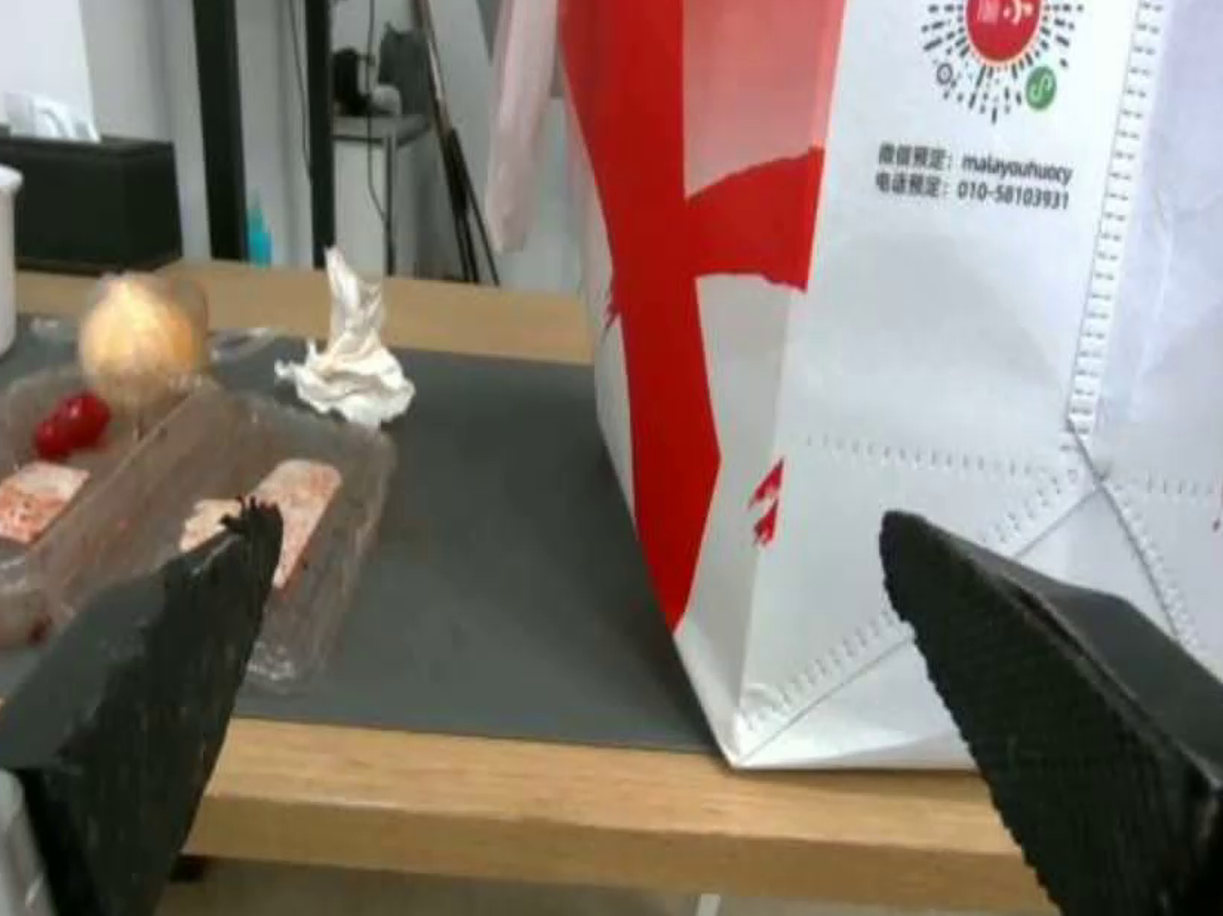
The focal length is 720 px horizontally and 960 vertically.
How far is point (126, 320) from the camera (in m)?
0.471
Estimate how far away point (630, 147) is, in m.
0.255
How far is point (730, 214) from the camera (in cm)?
23.0
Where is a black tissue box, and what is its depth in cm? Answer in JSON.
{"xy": [95, 205], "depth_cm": 75.4}
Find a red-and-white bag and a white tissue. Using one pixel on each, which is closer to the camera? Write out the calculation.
Red-and-white bag: pixel (910, 242), depth ≈ 22.0 cm
White tissue: pixel (36, 116), depth ≈ 77.8 cm
Comparison: 22.0 < 77.8
Answer: red-and-white bag
